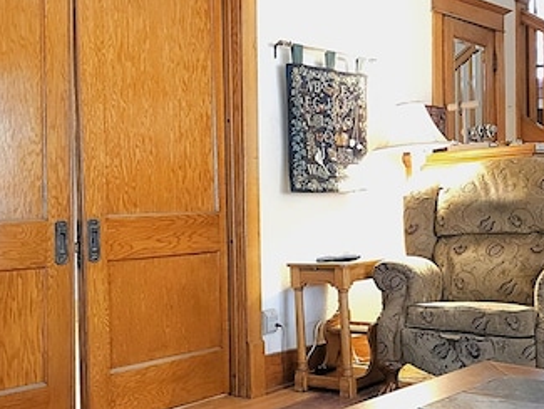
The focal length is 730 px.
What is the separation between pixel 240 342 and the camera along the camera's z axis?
11.6ft

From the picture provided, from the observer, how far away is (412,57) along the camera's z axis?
4.75 m

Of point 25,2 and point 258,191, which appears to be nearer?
point 25,2

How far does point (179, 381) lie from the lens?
131 inches

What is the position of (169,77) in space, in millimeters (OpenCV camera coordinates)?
(-470, -580, 3328)

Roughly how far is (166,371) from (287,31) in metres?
1.83

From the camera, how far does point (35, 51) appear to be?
9.14 feet

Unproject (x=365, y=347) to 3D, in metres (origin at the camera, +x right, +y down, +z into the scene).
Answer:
(0.49, 0.76, 3.98)

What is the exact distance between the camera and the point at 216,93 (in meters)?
3.54

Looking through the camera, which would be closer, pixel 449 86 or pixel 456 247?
pixel 456 247

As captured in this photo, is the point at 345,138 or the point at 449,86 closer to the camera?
the point at 345,138

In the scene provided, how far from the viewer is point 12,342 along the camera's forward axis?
2.70 meters

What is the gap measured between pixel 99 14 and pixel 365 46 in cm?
184

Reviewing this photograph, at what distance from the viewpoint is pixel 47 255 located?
282 centimetres

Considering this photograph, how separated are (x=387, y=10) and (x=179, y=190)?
77.1 inches

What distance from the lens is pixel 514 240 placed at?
144 inches

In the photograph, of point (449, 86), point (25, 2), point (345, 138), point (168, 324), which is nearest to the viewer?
point (25, 2)

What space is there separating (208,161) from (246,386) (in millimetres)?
1091

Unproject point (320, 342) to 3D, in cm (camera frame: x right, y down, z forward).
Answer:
(25, 73, 392)

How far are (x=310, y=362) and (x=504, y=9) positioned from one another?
3.19 meters

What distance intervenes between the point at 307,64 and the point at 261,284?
1.18 meters

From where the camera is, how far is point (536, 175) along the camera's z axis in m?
3.68

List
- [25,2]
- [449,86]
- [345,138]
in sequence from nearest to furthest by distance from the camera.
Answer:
1. [25,2]
2. [345,138]
3. [449,86]
